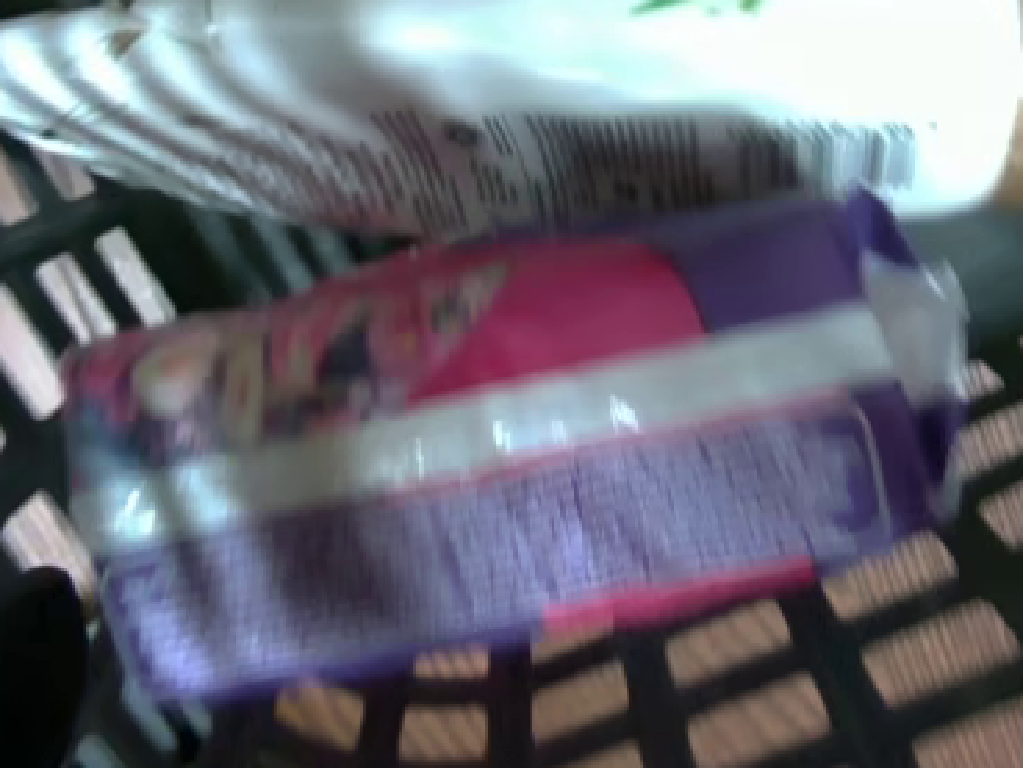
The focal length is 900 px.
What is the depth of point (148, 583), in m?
0.125
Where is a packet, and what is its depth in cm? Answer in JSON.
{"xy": [533, 436], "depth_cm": 11.4}
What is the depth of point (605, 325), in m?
0.114
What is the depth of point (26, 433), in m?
0.162
